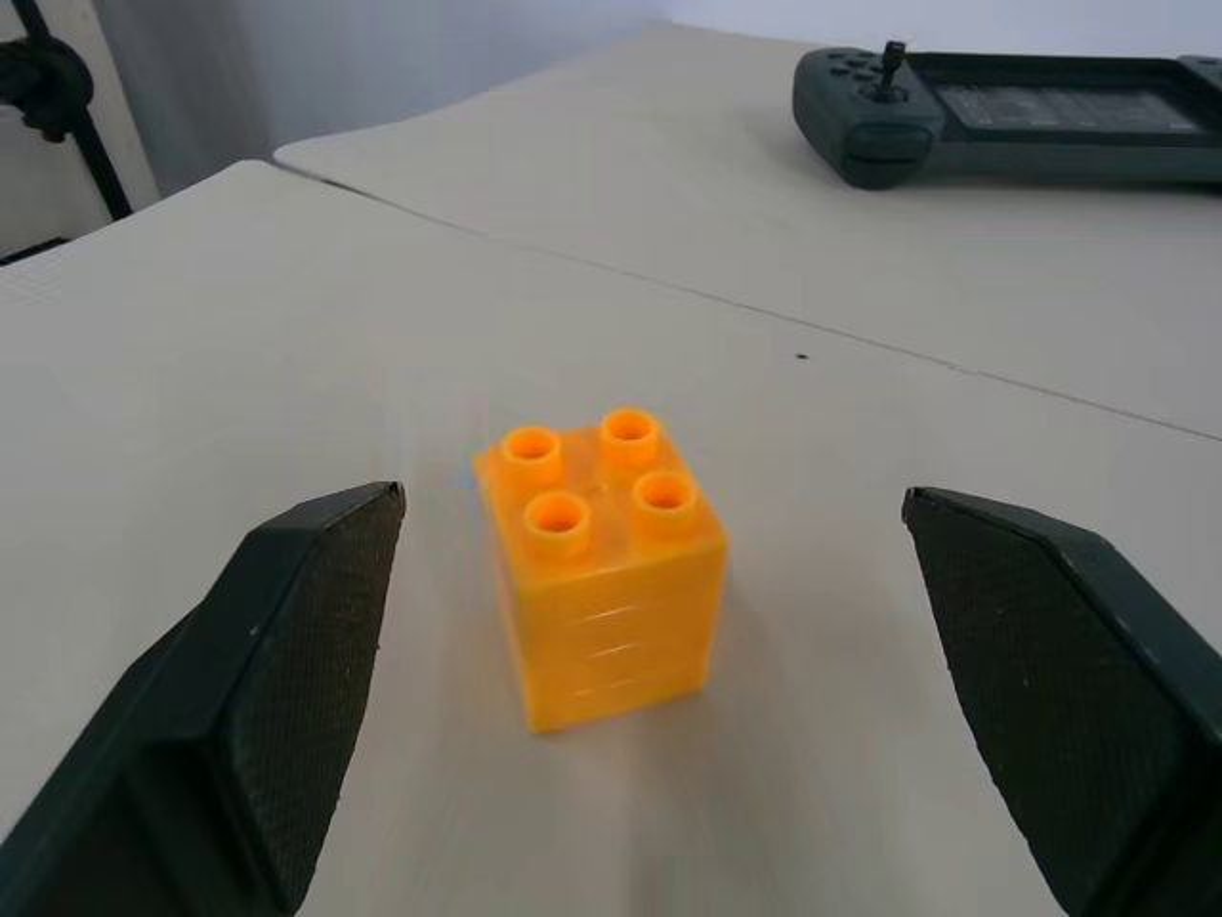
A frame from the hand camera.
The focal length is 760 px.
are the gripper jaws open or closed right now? Open
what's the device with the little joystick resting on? It's resting on the pale tabletop.
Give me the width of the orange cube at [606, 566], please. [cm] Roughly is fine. Just about 3cm.
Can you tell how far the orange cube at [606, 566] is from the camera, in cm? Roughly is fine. About 11cm.
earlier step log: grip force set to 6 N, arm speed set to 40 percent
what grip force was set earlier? The grip force was set to 6 N.
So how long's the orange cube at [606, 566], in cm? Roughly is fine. I'd guess 5cm.
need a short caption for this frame Toy block between open gripper fingers
